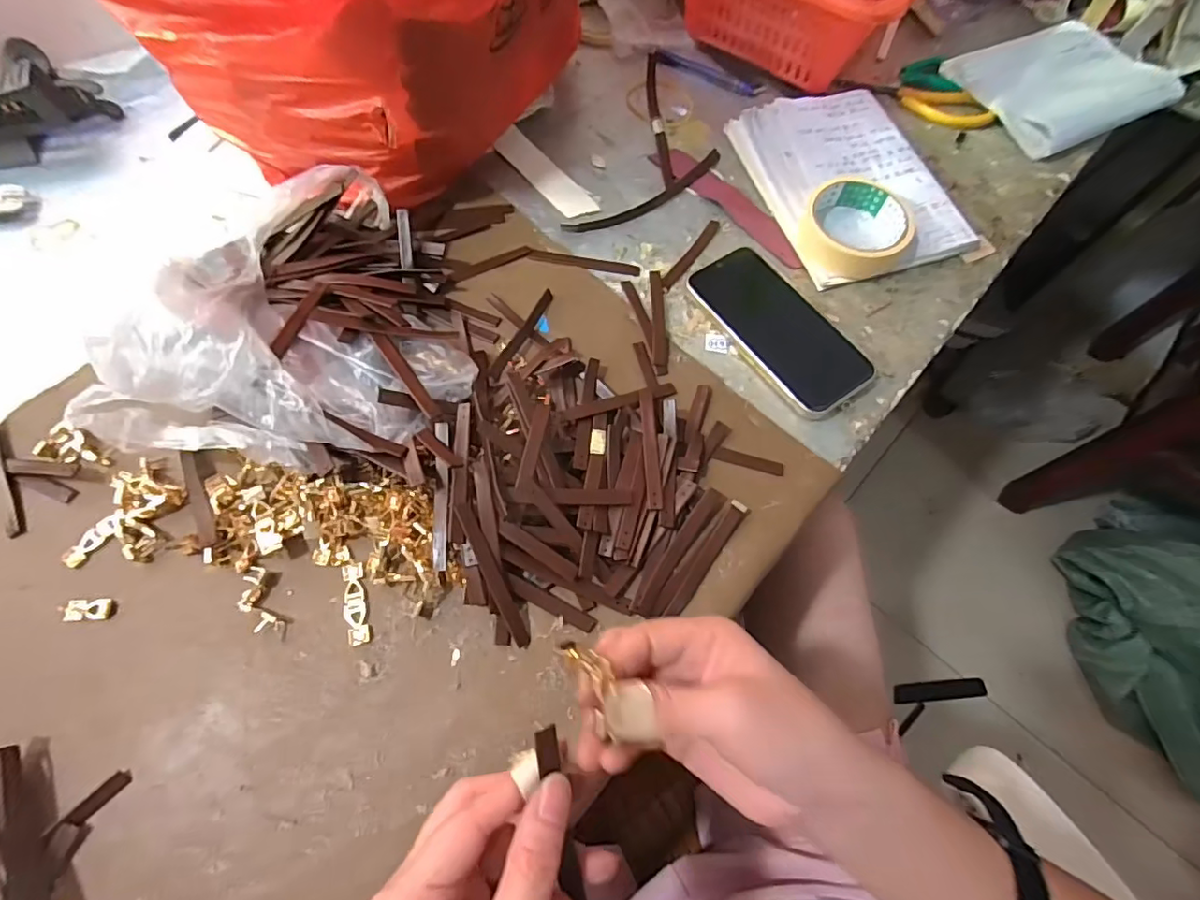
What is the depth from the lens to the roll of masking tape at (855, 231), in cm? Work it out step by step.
Edges: (797, 231), (916, 231)
Real span parallel to the image plane ≈ 10.4 cm
Span in the image = 916 − 797 = 119 px
Focal length ≈ 550 px
Depth = focal length × real span ÷ span in the image = 550 × 10.4 ÷ 119 = 48.1 cm
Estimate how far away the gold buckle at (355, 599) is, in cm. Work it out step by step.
Edges: (349, 563), (360, 645)
Real span parallel to the image plane ≈ 5.3 cm
Span in the image = √((360 − 349)² + (645 − 563)²) = 83 px
Depth = focal length × real span ÷ span in the image = 550 × 5.3 ÷ 83 = 35.1 cm
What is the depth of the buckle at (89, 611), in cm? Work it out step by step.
Edges: (62, 611), (117, 608)
Real span parallel to the image plane ≈ 3.4 cm
Span in the image = √((117 − 62)² + (611 − 608)²) = 55 px
Depth = focal length × real span ÷ span in the image = 550 × 3.4 ÷ 55 = 34.0 cm
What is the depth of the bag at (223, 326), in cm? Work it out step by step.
Edges: (67, 406), (384, 235)
Real span parallel to the image plane ≈ 24.9 cm
Span in the image = √((384 − 67)² + (406 − 235)²) = 360 px
Depth = focal length × real span ÷ span in the image = 550 × 24.9 ÷ 360 = 38.0 cm
